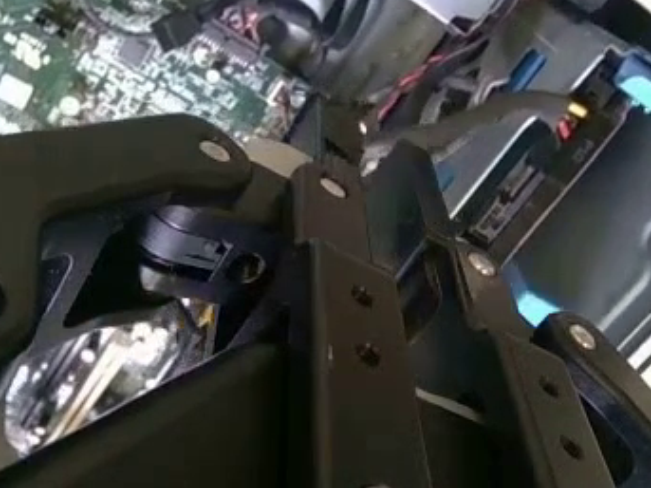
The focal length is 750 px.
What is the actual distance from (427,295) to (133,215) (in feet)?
0.16

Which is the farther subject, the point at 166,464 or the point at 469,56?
the point at 469,56

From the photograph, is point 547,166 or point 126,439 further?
point 547,166

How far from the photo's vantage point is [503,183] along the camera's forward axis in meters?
0.22

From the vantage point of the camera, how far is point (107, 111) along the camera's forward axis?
1.100 ft

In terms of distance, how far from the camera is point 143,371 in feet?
1.31

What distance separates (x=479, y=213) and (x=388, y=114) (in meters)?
0.07

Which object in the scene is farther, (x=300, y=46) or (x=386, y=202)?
(x=300, y=46)

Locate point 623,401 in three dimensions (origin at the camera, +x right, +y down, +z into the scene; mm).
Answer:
(42, 22, 106)

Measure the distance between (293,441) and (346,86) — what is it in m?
0.29

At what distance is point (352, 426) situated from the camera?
0.238 ft

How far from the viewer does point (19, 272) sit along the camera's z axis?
73 millimetres

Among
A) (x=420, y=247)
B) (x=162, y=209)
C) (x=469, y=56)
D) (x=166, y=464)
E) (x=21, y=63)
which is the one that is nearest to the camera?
(x=166, y=464)

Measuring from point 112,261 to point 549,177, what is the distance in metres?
0.15

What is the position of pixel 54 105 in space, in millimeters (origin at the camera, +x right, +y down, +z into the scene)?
(-121, -62, 332)

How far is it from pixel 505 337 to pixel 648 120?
8.56 inches

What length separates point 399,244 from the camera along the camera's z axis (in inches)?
5.22

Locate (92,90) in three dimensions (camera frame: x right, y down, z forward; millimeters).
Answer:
(-104, -68, 330)

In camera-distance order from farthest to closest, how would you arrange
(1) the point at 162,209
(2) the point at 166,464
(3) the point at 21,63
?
1. (3) the point at 21,63
2. (1) the point at 162,209
3. (2) the point at 166,464

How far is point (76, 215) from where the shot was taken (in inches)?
3.40

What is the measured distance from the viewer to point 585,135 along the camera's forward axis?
0.663 ft

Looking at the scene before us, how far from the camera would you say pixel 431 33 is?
1.089ft
